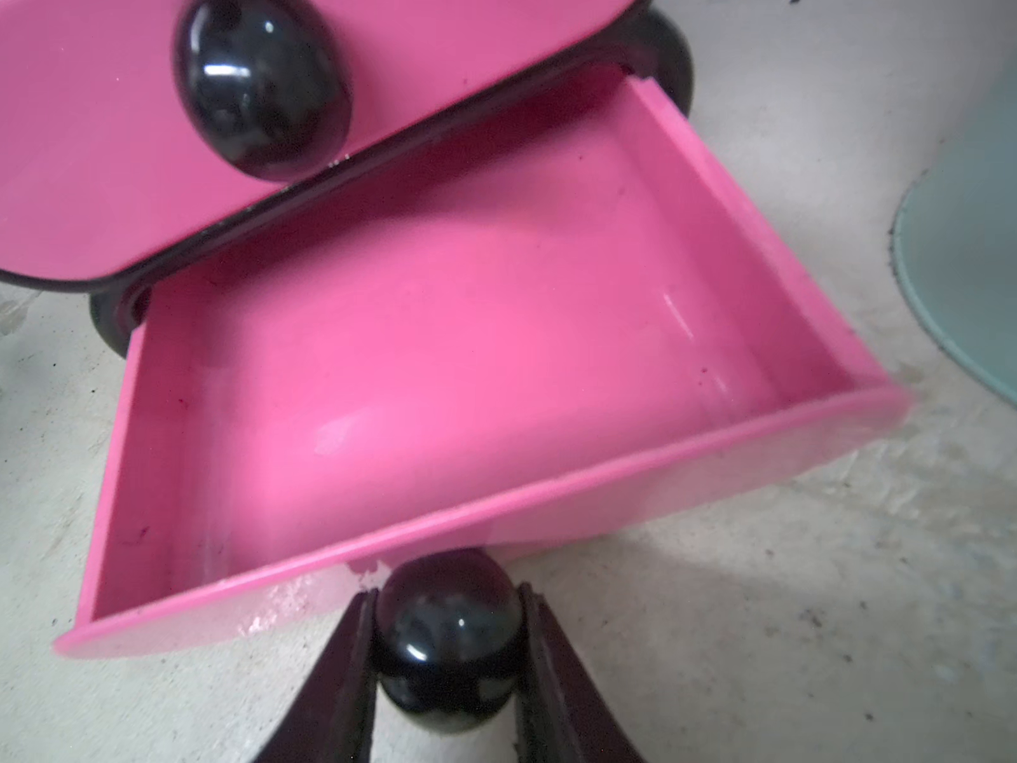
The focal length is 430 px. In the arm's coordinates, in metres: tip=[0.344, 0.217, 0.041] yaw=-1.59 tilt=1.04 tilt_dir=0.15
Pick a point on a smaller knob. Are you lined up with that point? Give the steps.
Smaller knob: at (262, 83)
Where the gripper would land if it went straight down: (451, 622)
Gap right in the picture ≈ -0.011 m
Gap up in the picture ≈ 0.071 m
Picture right, in the arm's axes = (cos(yaw), sin(yaw)) = (cos(-1.59), sin(-1.59)) = (-0.019, -1.000)
Picture up, in the arm's axes = (-sin(yaw), cos(yaw)) = (1.000, -0.019)
Move = gap right × picture right + gap up × picture up = -0.011 × (-0.019, -1.000) + 0.071 × (1.000, -0.019) = (0.071, 0.010) m
Goal = tip + move = (0.344, 0.217) + (0.071, 0.010) = (0.415, 0.227) m
Length of the move = √(0.071² + 0.010²) = 0.072 m
Lined up (within 0.02 m)? 0.072 ≥ 0.02, so no
